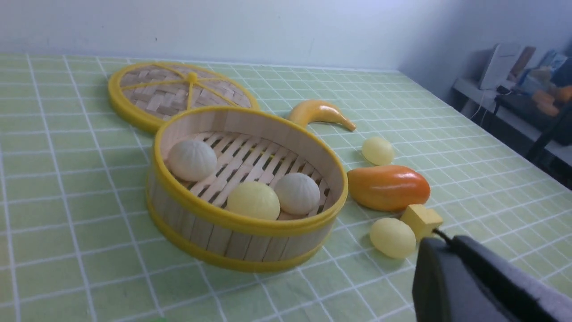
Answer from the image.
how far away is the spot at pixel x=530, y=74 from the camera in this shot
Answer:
144.1 cm.
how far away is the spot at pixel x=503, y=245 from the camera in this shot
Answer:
57.6 cm.
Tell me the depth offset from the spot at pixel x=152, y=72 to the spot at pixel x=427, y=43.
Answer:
50.9 cm.
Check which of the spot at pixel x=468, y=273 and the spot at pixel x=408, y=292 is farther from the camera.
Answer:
The spot at pixel x=408, y=292.
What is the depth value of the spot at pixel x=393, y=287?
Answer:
44.1 cm.
